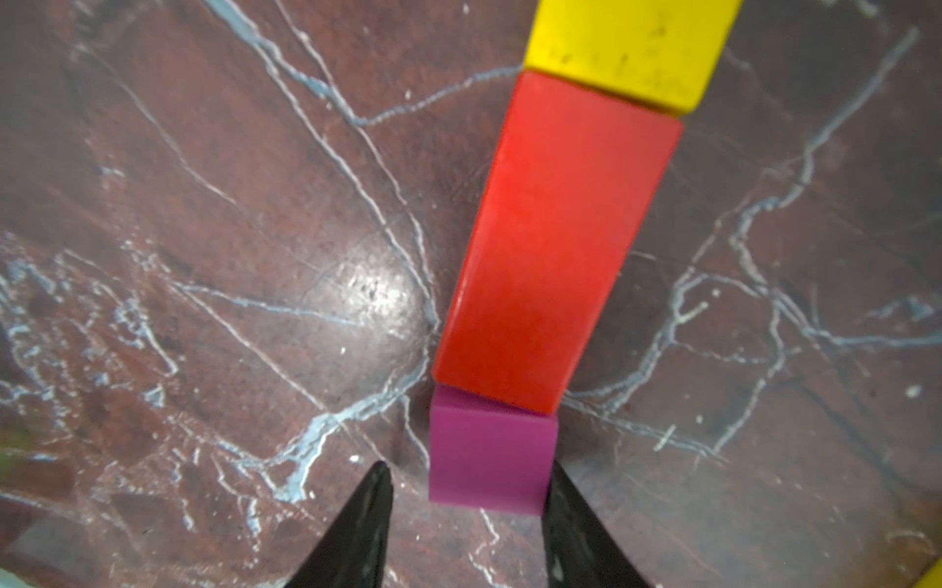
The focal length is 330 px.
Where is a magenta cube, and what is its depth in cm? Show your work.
Location: (492, 439)
Edges: (430, 441), (552, 460)
Size in the image = sqrt((552 - 430)^2 + (460 - 441)^2) = 123 px
Actual size ≈ 2.9 cm
Distance = focal length * actual size / size in the image = 330 * 2.9 / 123 = 7.8 cm
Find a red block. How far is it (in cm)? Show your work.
Location: (584, 150)
Edges: (475, 223), (619, 268)
Size in the image = sqrt((619 - 475)^2 + (268 - 223)^2) = 151 px
Actual size ≈ 2.9 cm
Distance = focal length * actual size / size in the image = 330 * 2.9 / 151 = 6.3 cm
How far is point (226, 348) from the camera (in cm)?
9.6
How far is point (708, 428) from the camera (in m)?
0.090
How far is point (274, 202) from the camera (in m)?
0.081
